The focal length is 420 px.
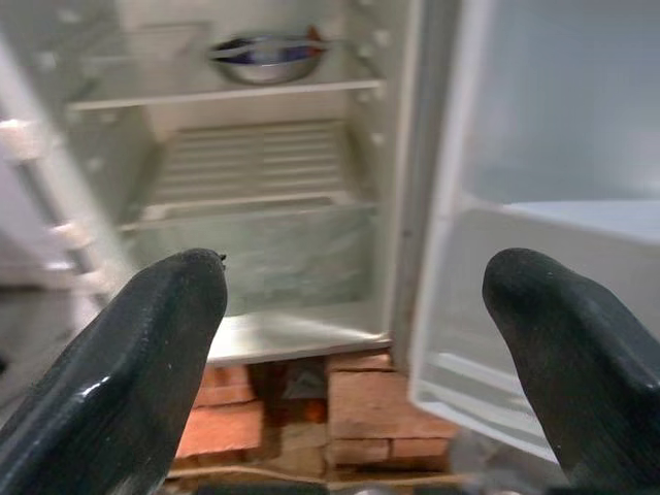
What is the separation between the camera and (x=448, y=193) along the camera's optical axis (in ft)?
1.210

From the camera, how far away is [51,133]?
1.491 ft

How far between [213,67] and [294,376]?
2.189ft

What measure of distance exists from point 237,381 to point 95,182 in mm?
434

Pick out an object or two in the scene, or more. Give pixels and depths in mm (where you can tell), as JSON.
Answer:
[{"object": "ribbed wire shelf", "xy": [258, 165]}, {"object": "metal bowl", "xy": [266, 58], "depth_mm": 509}, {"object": "cloudy crisper cover", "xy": [258, 258], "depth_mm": 700}]

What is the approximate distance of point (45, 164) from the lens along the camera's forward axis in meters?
0.446

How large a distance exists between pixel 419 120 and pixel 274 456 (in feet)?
2.270

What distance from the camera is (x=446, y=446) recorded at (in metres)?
0.726

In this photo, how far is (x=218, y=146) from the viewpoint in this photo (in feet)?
2.507

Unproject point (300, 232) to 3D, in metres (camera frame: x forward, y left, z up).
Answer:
(0.670, 0.052, 0.027)

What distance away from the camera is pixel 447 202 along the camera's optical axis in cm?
37.6

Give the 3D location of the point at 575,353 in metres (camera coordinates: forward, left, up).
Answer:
(0.070, -0.040, -0.017)

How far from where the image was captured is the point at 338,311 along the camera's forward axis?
0.776 metres

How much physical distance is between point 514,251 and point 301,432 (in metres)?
0.848

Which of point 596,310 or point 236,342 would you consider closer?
point 596,310

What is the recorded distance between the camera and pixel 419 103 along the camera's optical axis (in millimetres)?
426

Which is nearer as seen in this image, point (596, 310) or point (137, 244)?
point (596, 310)

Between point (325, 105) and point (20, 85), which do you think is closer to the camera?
point (20, 85)
